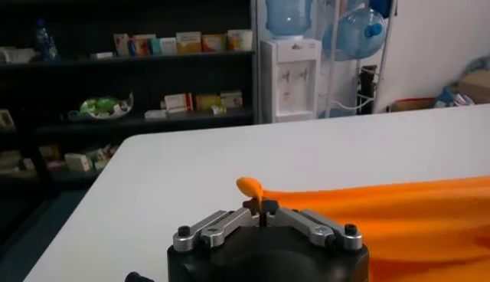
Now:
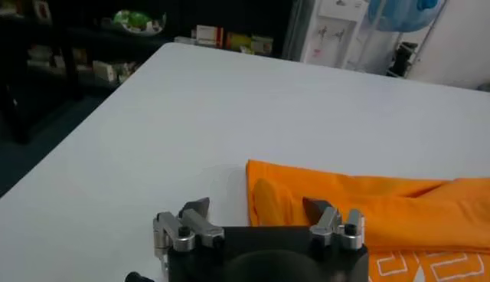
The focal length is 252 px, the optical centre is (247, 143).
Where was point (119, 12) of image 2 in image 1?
[85, 102]
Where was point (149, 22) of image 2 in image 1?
[116, 105]
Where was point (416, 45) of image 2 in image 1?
[375, 66]
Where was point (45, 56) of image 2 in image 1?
[13, 161]
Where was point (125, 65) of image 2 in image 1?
[99, 151]
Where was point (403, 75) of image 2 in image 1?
[372, 96]
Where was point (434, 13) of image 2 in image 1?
[382, 38]
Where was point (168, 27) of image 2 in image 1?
[137, 104]
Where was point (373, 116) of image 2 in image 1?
[370, 172]
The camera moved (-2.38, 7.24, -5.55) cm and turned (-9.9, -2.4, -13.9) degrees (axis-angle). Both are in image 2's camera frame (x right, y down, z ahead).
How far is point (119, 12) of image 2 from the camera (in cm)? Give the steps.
Same point in image 1: (85, 102)
Lens distortion: small
With the camera's turn undone = (85, 102) rotated by (9.9, 2.4, 13.9) degrees = (111, 19)
Disparity in x = 111 - 119 = -8 px, too small to triangulate
Depth by eye: about 152.8 cm
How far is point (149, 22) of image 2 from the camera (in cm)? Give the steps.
Same point in image 1: (116, 105)
Lens distortion: small
With the camera's turn undone = (116, 105) rotated by (9.9, 2.4, 13.9) degrees = (141, 30)
Disparity in x = 141 - 149 = -8 px, too small to triangulate
Depth by eye: about 151.8 cm
